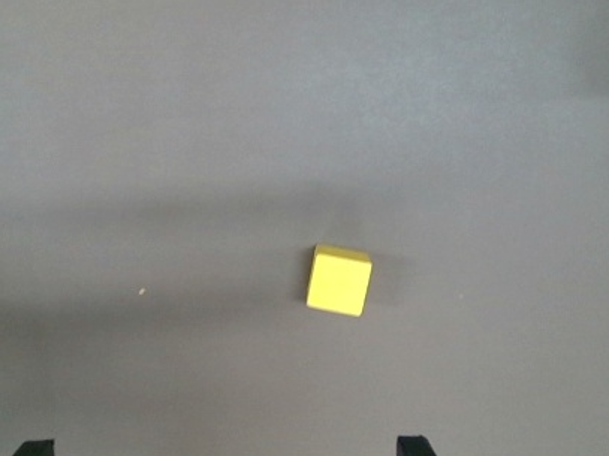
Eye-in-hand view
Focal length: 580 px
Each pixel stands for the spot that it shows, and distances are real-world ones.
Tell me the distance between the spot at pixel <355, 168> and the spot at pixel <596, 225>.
around 230 millimetres
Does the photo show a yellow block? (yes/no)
yes
